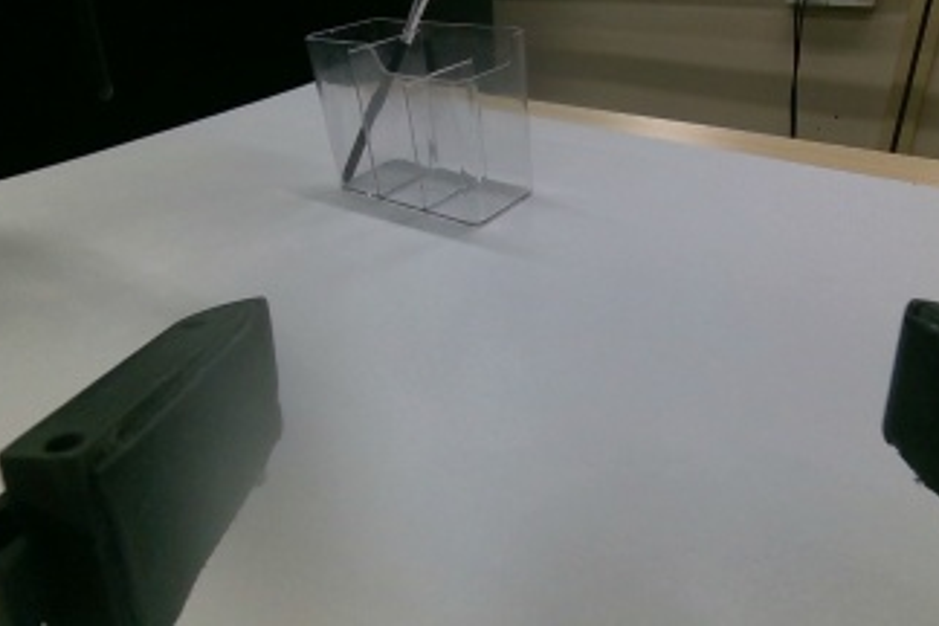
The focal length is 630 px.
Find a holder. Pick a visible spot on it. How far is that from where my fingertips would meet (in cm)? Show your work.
Where the fingertips would meet: pixel (573, 313), depth: about 11.2 cm
Holder: pixel (424, 99), depth: about 34.2 cm
Forward = object depth - fingertip depth = 34.2 - 11.2 = 23.0 cm
Right of the fingertips: about -6.3 cm
Down from the fingertips: about -10.3 cm
Total distance = sqrt(forward^2 + right^2 + down^2) = sqrt(23.0^2 + (-6.3)^2 + (-10.3)^2) = 26.0 cm
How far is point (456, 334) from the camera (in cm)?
28.2
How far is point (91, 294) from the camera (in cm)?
33.8
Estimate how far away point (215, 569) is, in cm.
19.2
